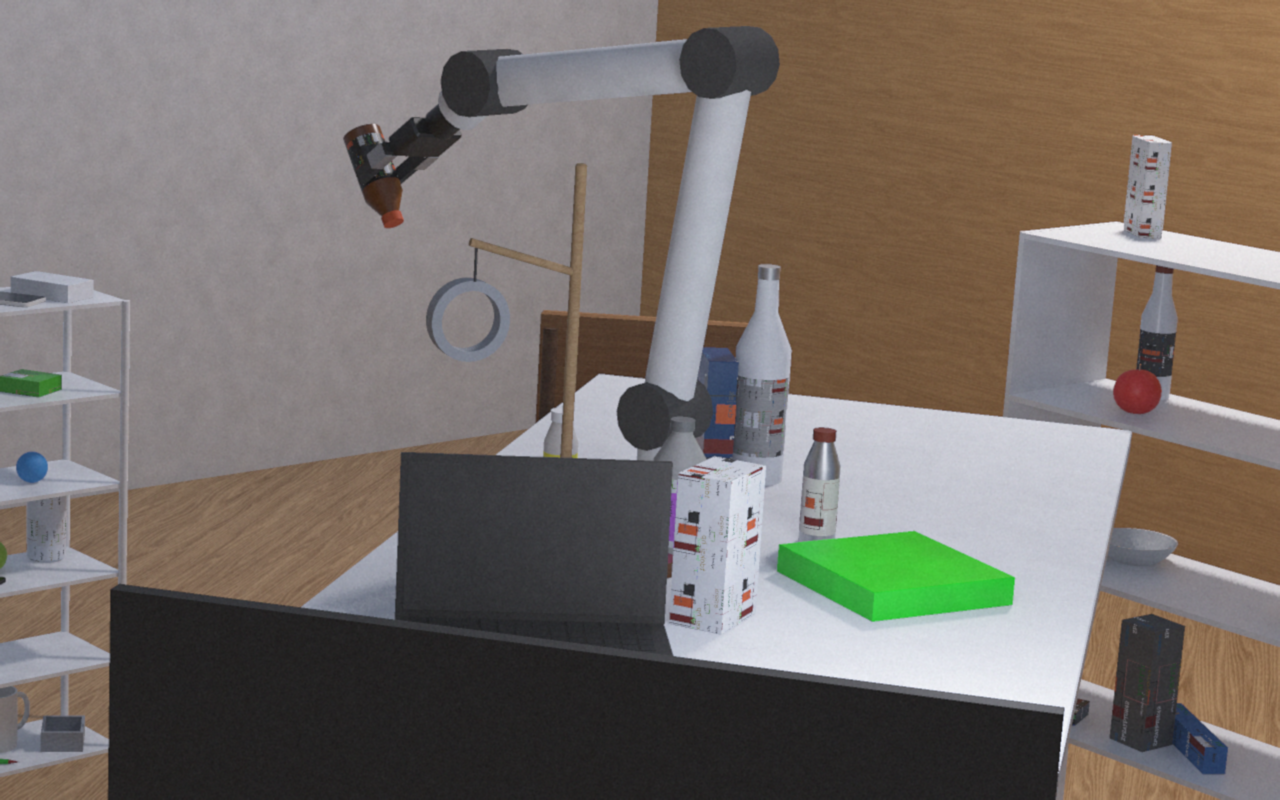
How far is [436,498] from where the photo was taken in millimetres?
2787

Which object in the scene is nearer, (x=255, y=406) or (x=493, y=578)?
(x=493, y=578)

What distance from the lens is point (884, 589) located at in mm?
2925

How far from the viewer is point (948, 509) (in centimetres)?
343.3

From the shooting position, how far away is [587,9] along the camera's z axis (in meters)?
7.231

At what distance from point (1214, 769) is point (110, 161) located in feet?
10.926

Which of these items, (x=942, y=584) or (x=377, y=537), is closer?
(x=942, y=584)

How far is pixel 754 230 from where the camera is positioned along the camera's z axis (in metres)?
7.222

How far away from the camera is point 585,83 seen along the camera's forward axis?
3.317 meters

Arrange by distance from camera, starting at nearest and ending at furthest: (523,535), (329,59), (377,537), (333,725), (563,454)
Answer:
(333,725) < (523,535) < (563,454) < (377,537) < (329,59)

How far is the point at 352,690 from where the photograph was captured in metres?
2.327

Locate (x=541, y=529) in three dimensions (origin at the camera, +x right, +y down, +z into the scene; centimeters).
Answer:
(-10.9, 14.3, 280.2)

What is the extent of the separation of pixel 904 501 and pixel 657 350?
421 millimetres

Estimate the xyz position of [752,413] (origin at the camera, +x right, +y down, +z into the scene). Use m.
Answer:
(0.155, 0.019, 3.478)

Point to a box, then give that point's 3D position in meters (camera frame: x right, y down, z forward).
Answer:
(895, 575), at (0.301, 0.207, 2.983)

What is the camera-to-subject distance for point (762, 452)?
11.447 feet

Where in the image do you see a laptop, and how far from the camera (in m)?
(536,547), 2.804 m

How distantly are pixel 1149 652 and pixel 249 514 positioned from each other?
9.299 ft

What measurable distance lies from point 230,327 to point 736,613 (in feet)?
12.949
